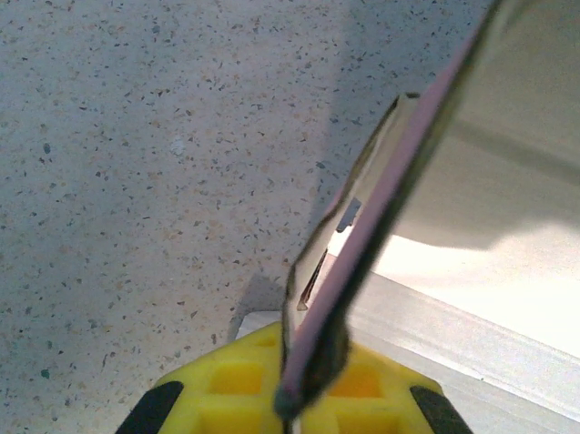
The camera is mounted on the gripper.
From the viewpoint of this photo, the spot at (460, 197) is 0.184 m away.
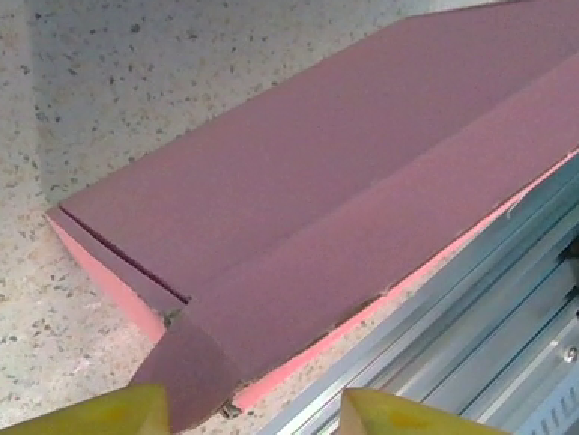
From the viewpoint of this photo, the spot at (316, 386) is 0.303 m away.
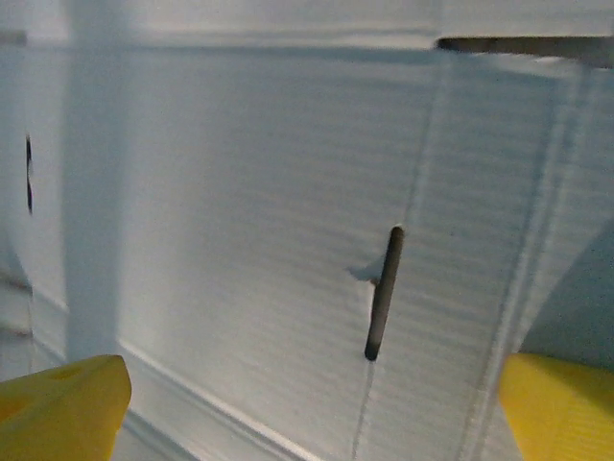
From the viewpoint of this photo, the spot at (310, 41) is 0.114 m away.
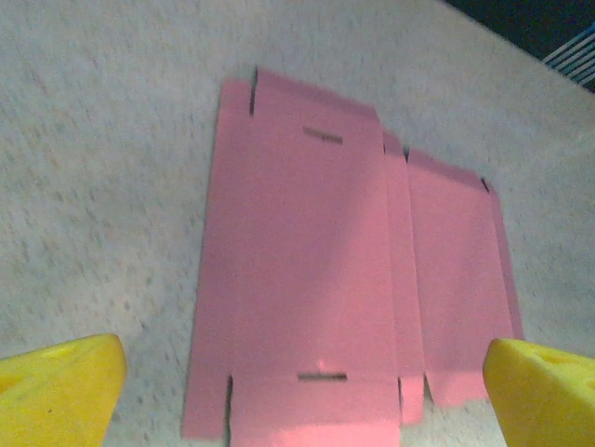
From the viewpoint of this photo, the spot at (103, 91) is 0.250 m away.
